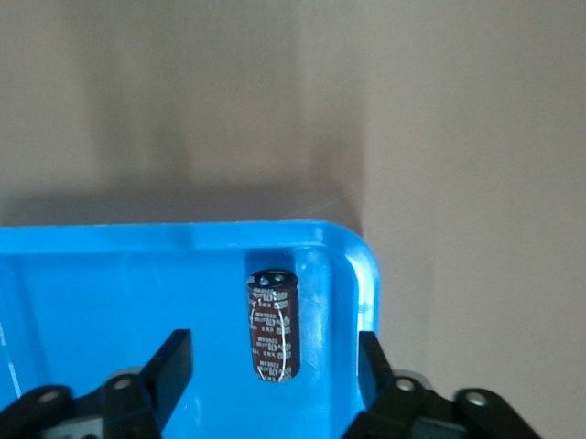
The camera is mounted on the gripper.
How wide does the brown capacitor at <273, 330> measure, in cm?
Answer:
Something like 2.8 cm.
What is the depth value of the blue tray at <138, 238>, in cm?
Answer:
It's about 18.2 cm away.
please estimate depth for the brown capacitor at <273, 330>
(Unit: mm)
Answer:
It's about 199 mm away.
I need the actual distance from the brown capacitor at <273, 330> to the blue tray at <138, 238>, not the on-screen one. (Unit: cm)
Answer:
It comes to 8.8 cm.
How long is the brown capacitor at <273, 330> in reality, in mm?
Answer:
close to 65 mm
